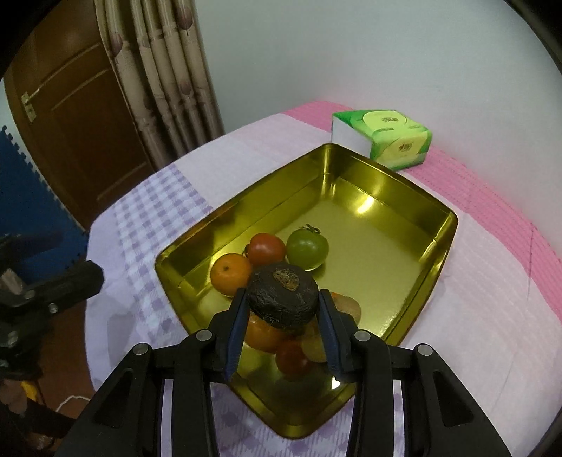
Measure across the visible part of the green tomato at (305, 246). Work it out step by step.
True size ~ 3.6 cm
Endpoints: (288, 238), (326, 257)
Size in pixels = sqrt((326 - 288)**2 + (257 - 238)**2) = 42 px
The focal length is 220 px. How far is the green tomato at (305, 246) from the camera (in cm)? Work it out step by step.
Distance = focal length * true size / size in pixels = 220 * 3.6 / 42 = 18.9 cm
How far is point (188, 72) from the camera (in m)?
0.709
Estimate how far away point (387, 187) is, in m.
0.217
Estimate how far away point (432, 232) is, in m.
0.196
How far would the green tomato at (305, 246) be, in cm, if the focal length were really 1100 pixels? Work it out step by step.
Distance = focal length * true size / size in pixels = 1100 * 3.6 / 42 = 94.3 cm
